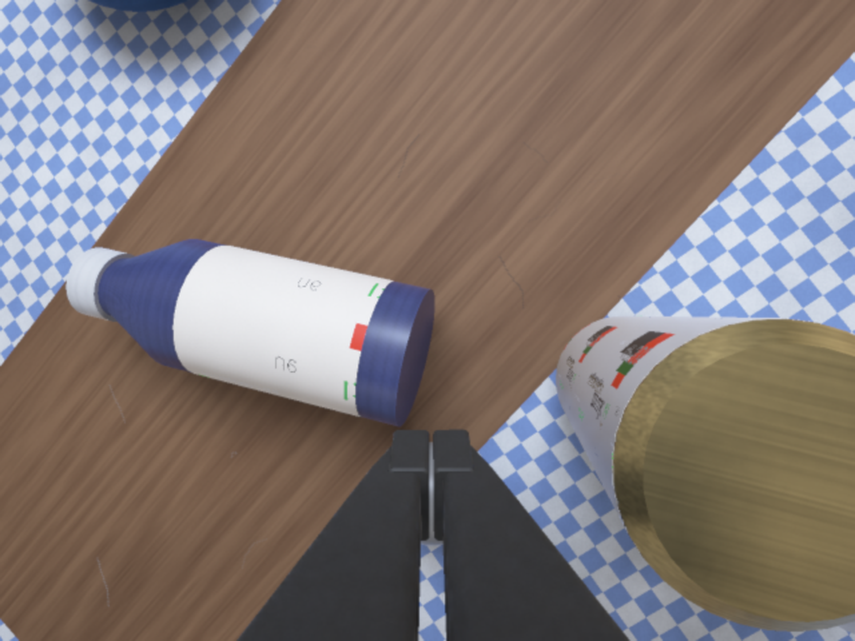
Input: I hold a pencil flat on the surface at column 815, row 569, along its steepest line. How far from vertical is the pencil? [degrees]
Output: 90
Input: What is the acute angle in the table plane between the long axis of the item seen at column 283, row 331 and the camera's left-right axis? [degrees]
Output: 12
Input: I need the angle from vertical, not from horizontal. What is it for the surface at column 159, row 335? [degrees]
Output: 65
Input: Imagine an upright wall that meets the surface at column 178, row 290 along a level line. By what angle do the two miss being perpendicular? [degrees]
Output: 15
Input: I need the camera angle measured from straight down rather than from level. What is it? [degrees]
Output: 9
